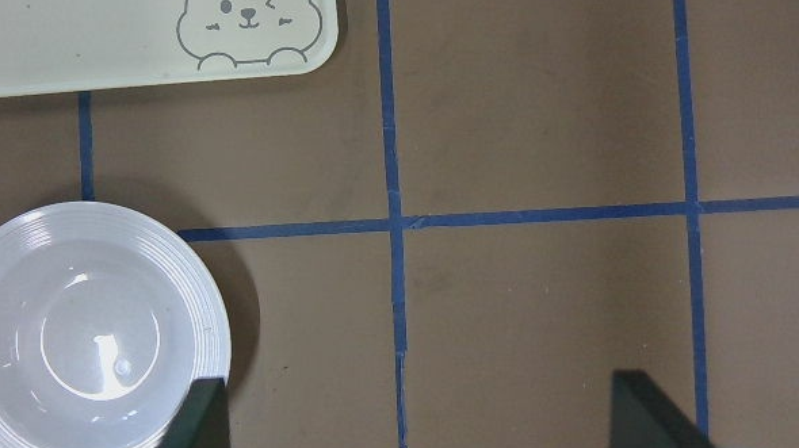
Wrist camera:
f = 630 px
the white round plate at (84, 317) left or right of hand - Left
